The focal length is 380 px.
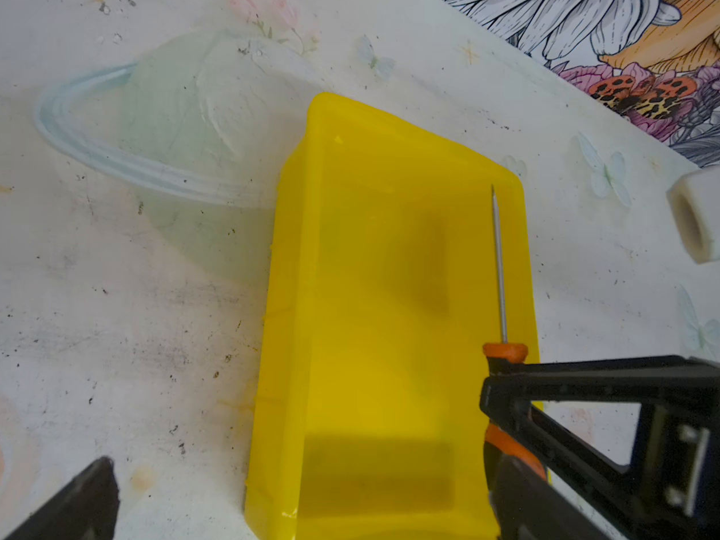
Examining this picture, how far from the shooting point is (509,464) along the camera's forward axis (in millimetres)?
98

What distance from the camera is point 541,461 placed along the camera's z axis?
0.565 ft

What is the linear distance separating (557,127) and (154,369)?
20.71 inches

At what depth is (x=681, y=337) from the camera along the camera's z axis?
0.56 meters

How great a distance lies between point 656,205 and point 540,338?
1.156 feet

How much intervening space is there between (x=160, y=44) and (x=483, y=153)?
32.1cm

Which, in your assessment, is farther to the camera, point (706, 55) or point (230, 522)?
point (706, 55)

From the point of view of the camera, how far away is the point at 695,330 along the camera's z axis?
1.901 ft

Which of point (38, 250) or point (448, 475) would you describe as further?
point (448, 475)

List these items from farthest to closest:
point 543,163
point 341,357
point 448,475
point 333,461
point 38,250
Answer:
point 543,163 → point 448,475 → point 341,357 → point 333,461 → point 38,250

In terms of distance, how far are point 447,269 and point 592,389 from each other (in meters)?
0.18

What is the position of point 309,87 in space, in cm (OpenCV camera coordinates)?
(-4.4, -14.4, 32.0)

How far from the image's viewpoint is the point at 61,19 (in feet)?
0.73

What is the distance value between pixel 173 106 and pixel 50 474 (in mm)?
217

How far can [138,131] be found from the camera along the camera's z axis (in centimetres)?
23.4

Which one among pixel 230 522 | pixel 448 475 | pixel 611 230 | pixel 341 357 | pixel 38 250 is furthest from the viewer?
pixel 611 230

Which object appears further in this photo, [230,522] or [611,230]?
[611,230]

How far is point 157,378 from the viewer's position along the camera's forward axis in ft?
0.69

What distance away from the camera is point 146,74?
24.5 centimetres

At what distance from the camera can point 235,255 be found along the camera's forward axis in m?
0.25

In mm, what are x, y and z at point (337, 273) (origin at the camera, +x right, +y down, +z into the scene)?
(-19, 2, 288)

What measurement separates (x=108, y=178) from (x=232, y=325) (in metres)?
0.11

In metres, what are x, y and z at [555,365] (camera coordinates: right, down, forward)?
(0.083, 0.039, 0.182)
